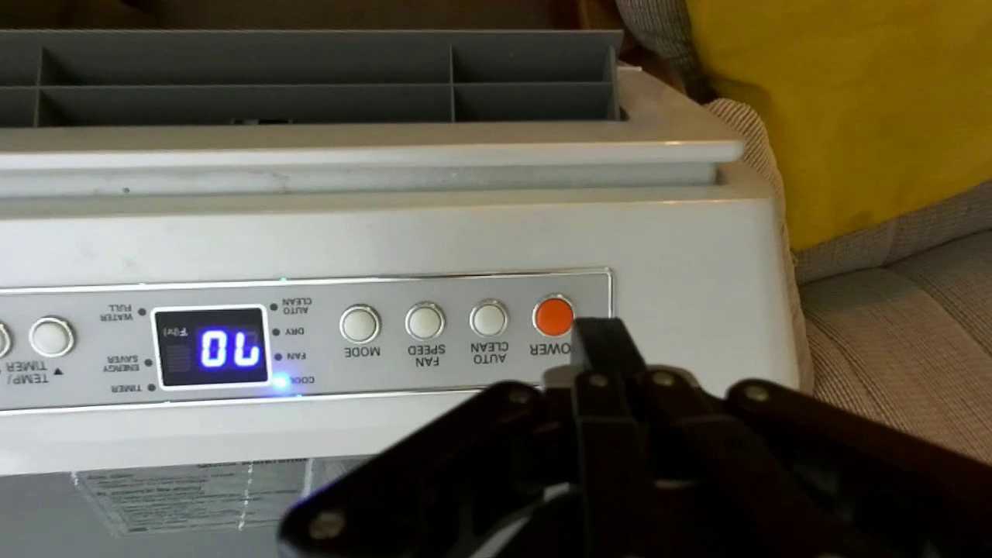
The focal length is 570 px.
Which way should I push the display to get it farther from the orange power button @ (552, 312): right or left, from the camera's view? Answer: Left.
If a strip of tape covers one side edge of the picture far enough to hide the orange power button @ (552, 312) but not the display, which edge is it on: left or right? Answer: Right.
To describe the orange power button @ (552, 312) compared to the display in real life, which word is inaccurate, bigger or smaller? Answer: Bigger.
If the left arm grips the display across its width and the right arm grips the orange power button @ (552, 312) the same way, which arm's gripper is open wider, left arm or right arm? Answer: Left arm.
